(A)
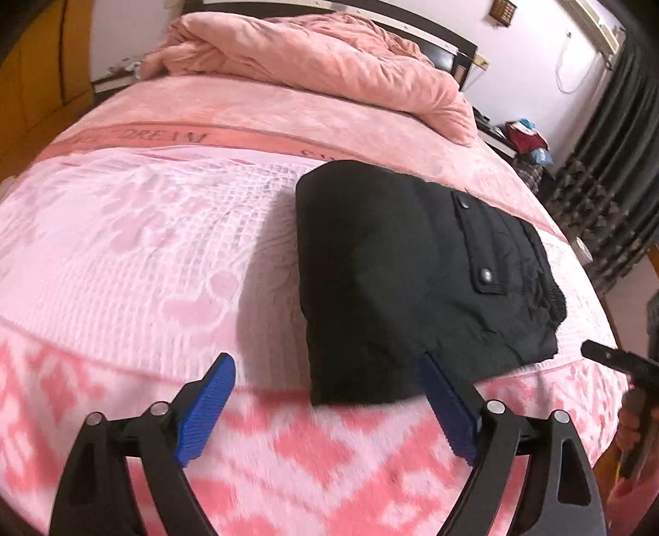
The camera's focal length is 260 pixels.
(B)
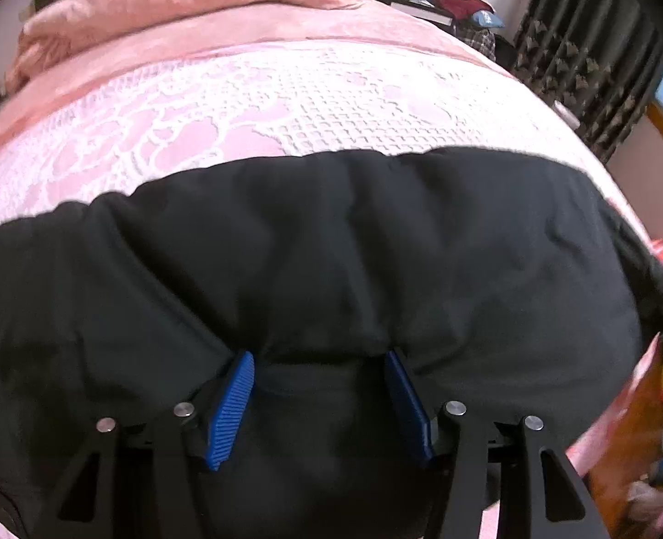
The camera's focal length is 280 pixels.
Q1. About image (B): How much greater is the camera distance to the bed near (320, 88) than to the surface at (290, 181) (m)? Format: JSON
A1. {"result_m": 0.141}

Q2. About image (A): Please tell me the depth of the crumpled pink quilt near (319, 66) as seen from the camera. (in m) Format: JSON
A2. {"result_m": 0.699}

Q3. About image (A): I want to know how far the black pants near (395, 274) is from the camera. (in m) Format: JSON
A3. {"result_m": 0.222}

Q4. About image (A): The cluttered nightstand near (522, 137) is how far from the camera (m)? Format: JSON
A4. {"result_m": 1.519}

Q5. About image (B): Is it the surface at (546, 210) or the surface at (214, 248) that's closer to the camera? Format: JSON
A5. {"result": "surface at (214, 248)"}

